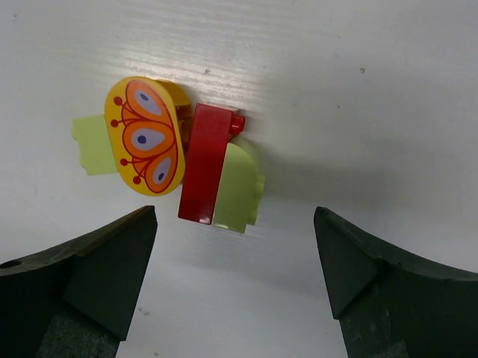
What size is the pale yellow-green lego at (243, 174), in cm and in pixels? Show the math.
True size ≈ 5.1 cm
Opposite edges: (232, 230), (250, 142)
Size in pixels = √((250 − 232)² + (230 − 142)²) = 90 px
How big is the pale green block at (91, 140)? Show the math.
True size ≈ 3.1 cm
Opposite edges: (86, 117), (100, 174)
Size in pixels = √((100 − 86)² + (174 − 117)²) = 59 px
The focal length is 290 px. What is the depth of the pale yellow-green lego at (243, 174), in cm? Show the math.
Distance = focal length × true size ÷ size in pixels = 290 × 5.1 ÷ 90 = 16.4 cm
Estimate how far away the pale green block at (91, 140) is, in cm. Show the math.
Distance = focal length × true size ÷ size in pixels = 290 × 3.1 ÷ 59 = 15.2 cm
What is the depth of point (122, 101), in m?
0.15
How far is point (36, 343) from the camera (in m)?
0.07
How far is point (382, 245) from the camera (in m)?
0.09
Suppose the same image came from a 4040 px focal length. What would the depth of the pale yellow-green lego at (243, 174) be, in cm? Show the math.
Distance = focal length × true size ÷ size in pixels = 4040 × 5.1 ÷ 90 = 228.9 cm
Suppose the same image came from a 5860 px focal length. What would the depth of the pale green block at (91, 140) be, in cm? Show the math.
Distance = focal length × true size ÷ size in pixels = 5860 × 3.1 ÷ 59 = 307.9 cm
